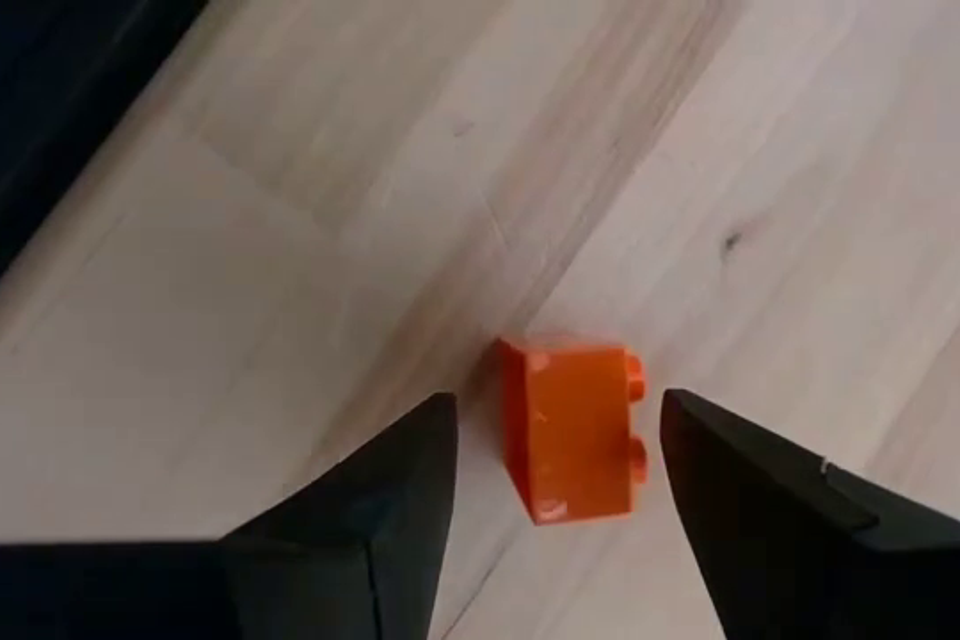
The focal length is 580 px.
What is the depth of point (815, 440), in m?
0.14
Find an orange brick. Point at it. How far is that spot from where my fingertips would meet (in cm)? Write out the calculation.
Where the fingertips would meet: pixel (558, 417), depth ≈ 10.9 cm
Orange brick: pixel (573, 432), depth ≈ 10.7 cm
Forward = object depth - fingertip depth = 10.7 - 10.9 = -0.2 cm
Right of the fingertips ≈ 0.3 cm
Down from the fingertips ≈ 0.3 cm
Distance = √(forward² + right² + down²) = √((-0.2)² + 0.3² + 0.3²) = 0.5 cm
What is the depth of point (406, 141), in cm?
12.7
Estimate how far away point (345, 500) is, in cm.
6.5
